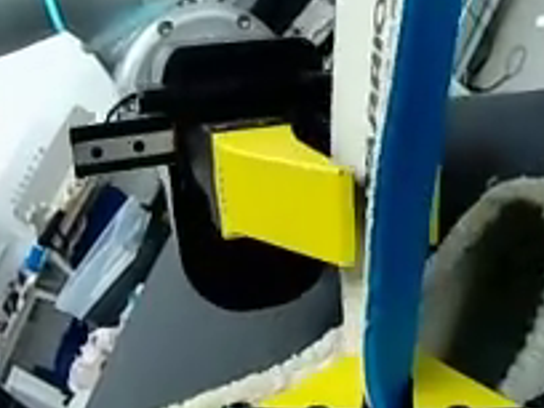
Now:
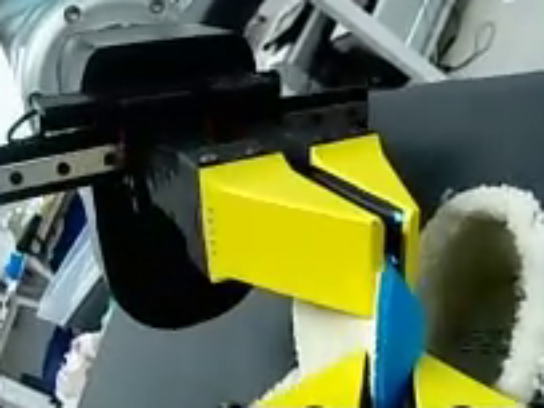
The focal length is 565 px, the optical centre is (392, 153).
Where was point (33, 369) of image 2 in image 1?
[46, 361]
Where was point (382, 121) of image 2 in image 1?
moved
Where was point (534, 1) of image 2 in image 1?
out of view
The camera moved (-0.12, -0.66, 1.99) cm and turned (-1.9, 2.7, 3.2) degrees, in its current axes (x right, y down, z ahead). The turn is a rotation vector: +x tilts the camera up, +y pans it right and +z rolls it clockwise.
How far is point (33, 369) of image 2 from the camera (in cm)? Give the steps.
Match in image 1: (46, 361)
Lens distortion: too large to triangulate
Estimated depth ≈ 341.2 cm
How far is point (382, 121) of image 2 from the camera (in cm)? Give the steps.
Match in image 1: it moved, so can't triangulate
Estimated depth ≈ 29.1 cm
